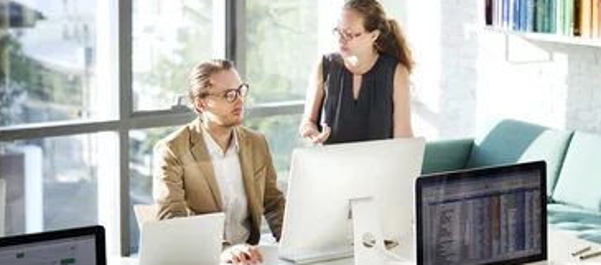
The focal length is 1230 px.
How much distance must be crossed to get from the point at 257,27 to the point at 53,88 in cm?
131

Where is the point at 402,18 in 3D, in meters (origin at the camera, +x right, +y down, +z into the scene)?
(0.64, -0.72, 7.77)

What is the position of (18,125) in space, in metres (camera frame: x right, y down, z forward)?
(-1.45, -0.03, 6.34)

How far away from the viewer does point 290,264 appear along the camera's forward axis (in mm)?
4209

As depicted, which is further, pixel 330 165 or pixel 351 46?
pixel 351 46

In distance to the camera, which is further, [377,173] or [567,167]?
[567,167]

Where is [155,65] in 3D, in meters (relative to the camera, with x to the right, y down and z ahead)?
(-0.80, -0.37, 6.79)

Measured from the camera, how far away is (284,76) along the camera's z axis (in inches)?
288

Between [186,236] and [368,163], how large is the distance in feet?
2.13

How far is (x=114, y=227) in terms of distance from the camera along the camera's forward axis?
267 inches

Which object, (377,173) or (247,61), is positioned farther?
(247,61)

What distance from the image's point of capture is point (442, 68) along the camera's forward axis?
25.1 feet

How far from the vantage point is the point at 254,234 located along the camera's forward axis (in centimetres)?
452

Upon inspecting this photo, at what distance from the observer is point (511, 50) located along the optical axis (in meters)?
7.23

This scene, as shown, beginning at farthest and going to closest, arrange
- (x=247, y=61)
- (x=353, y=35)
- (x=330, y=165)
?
1. (x=247, y=61)
2. (x=353, y=35)
3. (x=330, y=165)

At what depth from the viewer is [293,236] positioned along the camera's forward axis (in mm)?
4036

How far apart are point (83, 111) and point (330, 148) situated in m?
2.90

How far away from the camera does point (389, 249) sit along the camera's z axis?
4.38 metres

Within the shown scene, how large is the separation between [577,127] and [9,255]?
4534 millimetres

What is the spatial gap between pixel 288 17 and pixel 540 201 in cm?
368

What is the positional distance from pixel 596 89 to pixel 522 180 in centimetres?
312

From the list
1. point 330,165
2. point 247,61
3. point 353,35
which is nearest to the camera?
point 330,165

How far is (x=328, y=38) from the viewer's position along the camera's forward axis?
24.5ft
